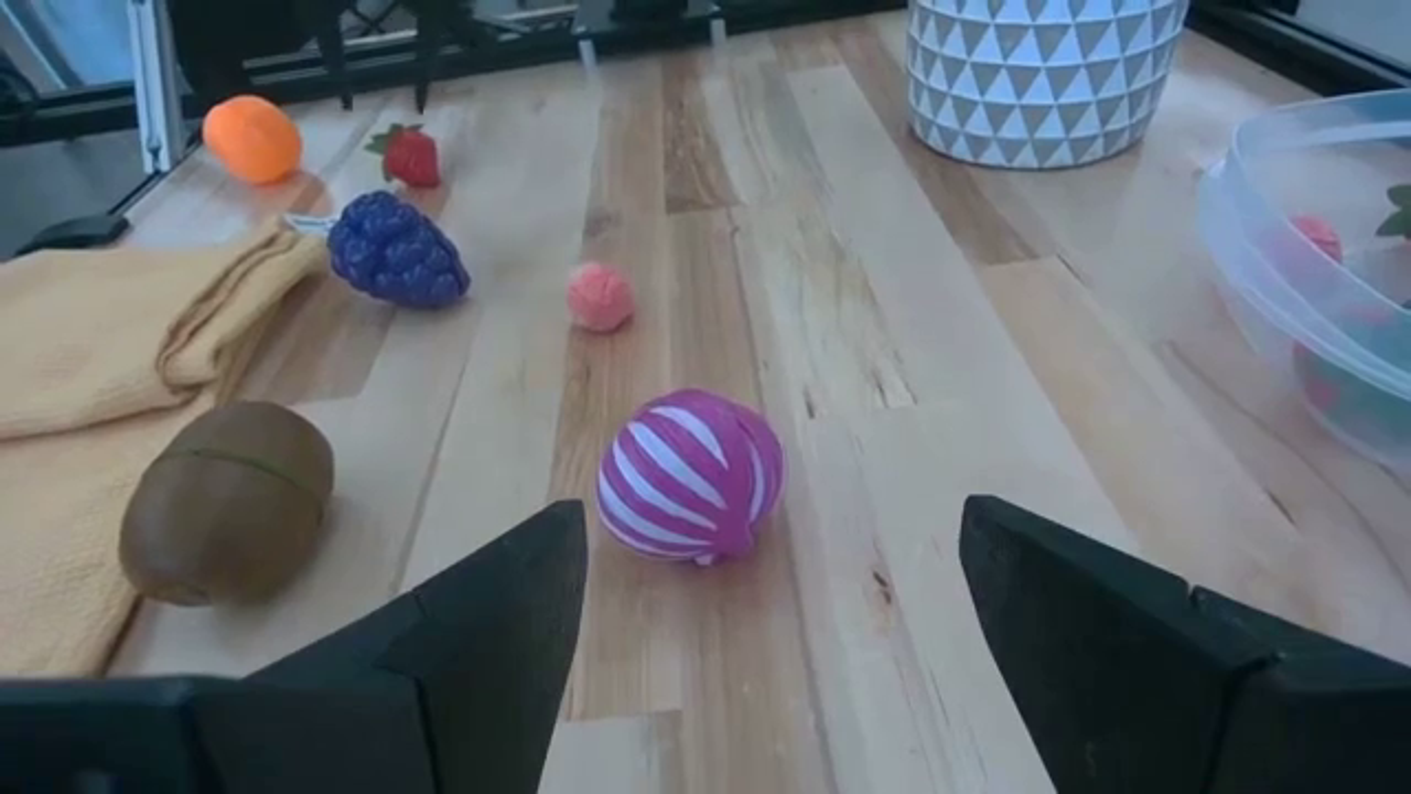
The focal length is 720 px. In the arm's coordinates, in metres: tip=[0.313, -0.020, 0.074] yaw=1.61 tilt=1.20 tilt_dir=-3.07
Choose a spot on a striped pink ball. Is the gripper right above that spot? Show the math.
Striped pink ball: at (693, 459)
Going straight down, the gripper lands at: (785, 769)
Error right in the image ≈ -0.018 m
Error up in the image ≈ 0.061 m
Image right, in the arm's axes = (cos(yaw), sin(yaw)) = (cos(1.61), sin(1.61)) = (-0.039, 0.999)
Image up, in the arm's axes = (-sin(yaw), cos(yaw)) = (-0.999, -0.039)
Move = error right × image right + error up × image up = -0.018 × (-0.039, 0.999) + 0.061 × (-0.999, -0.039) = (-0.060, -0.020) m
Target = tip + move = (0.313, -0.020) + (-0.060, -0.020) = (0.253, -0.040) m
Length of the move = √((-0.060)² + (-0.020)²) = 0.063 m
Lined up (within 0.02 m)? 0.063 ≥ 0.02, so no
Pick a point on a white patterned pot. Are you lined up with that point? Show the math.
White patterned pot: at (1037, 73)
Going straight down, the gripper lands at: (785, 769)
Error right in the image ≈ 0.139 m
Error up in the image ≈ 0.277 m
Image right, in the arm's axes = (cos(yaw), sin(yaw)) = (cos(1.61), sin(1.61)) = (-0.039, 0.999)
Image up, in the arm's axes = (-sin(yaw), cos(yaw)) = (-0.999, -0.039)
Move = error right × image right + error up × image up = 0.139 × (-0.039, 0.999) + 0.277 × (-0.999, -0.039) = (-0.282, 0.128) m
Target = tip + move = (0.313, -0.020) + (-0.282, 0.128) = (0.031, 0.108) m
Length of the move = √((-0.282)² + 0.128²) = 0.310 m
Lined up (within 0.02 m)? 0.310 ≥ 0.02, so no
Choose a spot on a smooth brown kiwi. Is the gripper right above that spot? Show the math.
Smooth brown kiwi: at (223, 517)
Going straight down, the gripper lands at: (785, 769)
Error right in the image ≈ -0.155 m
Error up in the image ≈ 0.061 m
Image right, in the arm's axes = (cos(yaw), sin(yaw)) = (cos(1.61), sin(1.61)) = (-0.039, 0.999)
Image up, in the arm's axes = (-sin(yaw), cos(yaw)) = (-0.999, -0.039)
Move = error right × image right + error up × image up = -0.155 × (-0.039, 0.999) + 0.061 × (-0.999, -0.039) = (-0.055, -0.157) m
Target = tip + move = (0.313, -0.020) + (-0.055, -0.157) = (0.258, -0.177) m
Length of the move = √((-0.055)² + (-0.157)²) = 0.166 m
Lined up (within 0.02 m)? 0.166 ≥ 0.02, so no
